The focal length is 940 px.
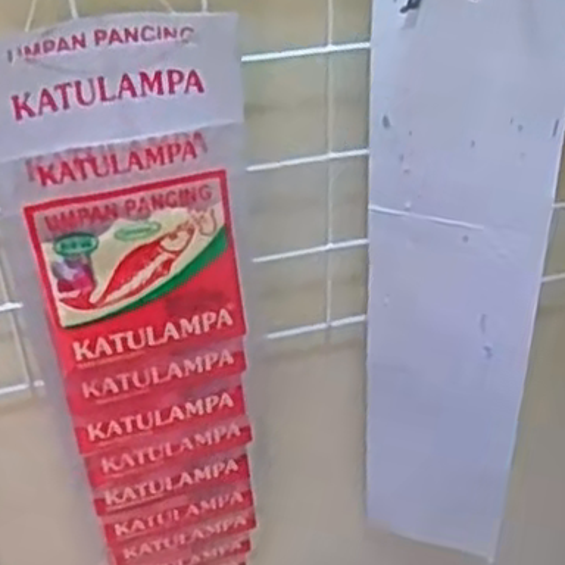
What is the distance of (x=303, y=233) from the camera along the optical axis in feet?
1.823

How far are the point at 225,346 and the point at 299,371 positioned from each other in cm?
10.3

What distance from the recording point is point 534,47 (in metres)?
0.450

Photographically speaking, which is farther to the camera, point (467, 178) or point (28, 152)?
point (467, 178)

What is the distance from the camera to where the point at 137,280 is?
491mm

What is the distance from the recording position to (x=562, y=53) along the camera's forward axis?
0.448 meters

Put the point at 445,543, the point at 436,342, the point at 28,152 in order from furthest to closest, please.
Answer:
the point at 445,543 → the point at 436,342 → the point at 28,152

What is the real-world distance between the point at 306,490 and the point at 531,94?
13.99 inches

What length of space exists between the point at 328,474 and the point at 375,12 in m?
0.353

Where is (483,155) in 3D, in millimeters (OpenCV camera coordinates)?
(103, -65, 483)

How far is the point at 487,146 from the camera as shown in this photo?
480 mm

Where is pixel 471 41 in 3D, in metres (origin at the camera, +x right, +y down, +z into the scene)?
(0.091, -0.115, 0.454)

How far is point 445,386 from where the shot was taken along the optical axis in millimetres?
572

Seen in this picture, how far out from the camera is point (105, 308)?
1.613ft

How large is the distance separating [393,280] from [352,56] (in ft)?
0.440

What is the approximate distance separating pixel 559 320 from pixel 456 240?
202 millimetres

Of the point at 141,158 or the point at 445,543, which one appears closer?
the point at 141,158

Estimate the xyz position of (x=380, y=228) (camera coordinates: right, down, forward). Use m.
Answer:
(0.055, -0.030, 0.529)

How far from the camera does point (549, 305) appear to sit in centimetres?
66.4

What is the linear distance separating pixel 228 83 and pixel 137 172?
0.062 meters

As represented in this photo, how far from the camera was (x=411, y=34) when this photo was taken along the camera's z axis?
1.504ft

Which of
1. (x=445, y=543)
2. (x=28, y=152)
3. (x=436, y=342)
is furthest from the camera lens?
(x=445, y=543)

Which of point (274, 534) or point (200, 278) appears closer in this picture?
point (200, 278)
